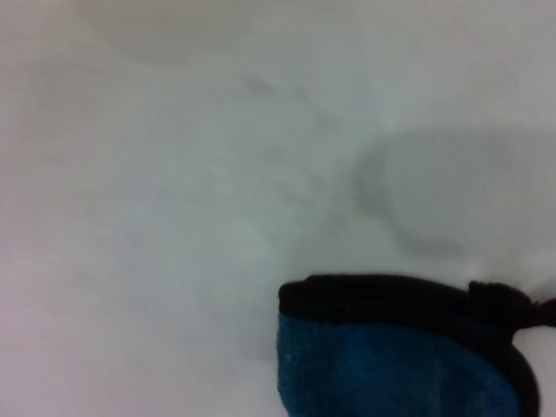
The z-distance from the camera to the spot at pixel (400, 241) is 0.202 m.
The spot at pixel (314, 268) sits 0.201 m from the camera.
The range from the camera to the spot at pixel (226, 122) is 0.197 m.
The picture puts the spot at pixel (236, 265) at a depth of 0.200 m.
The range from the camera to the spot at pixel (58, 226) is 0.198 m.
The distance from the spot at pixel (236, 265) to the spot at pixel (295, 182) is 0.039 m.
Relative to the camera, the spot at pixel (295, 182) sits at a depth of 0.199 m.
